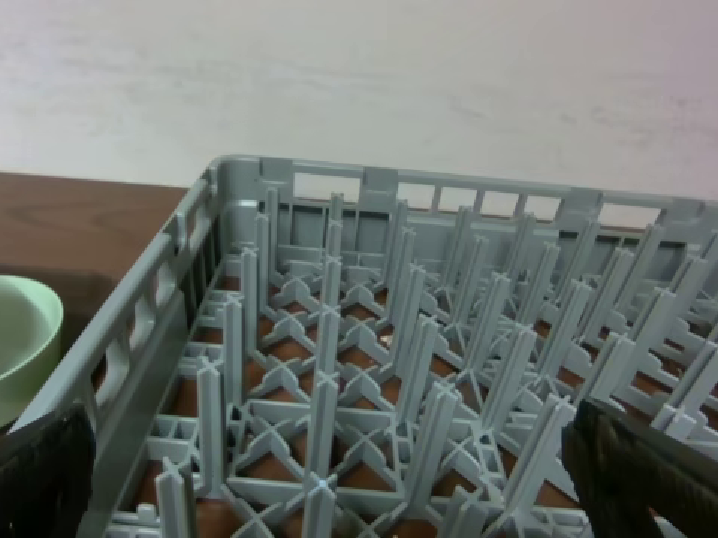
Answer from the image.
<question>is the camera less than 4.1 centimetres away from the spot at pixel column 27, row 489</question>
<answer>No</answer>
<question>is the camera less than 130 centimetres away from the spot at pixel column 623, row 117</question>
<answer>Yes</answer>
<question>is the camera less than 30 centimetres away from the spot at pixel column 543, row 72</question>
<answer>No</answer>
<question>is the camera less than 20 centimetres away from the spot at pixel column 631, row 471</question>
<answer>Yes</answer>
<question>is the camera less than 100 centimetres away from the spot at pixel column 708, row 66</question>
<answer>Yes</answer>
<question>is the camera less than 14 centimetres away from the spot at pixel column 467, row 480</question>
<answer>No</answer>
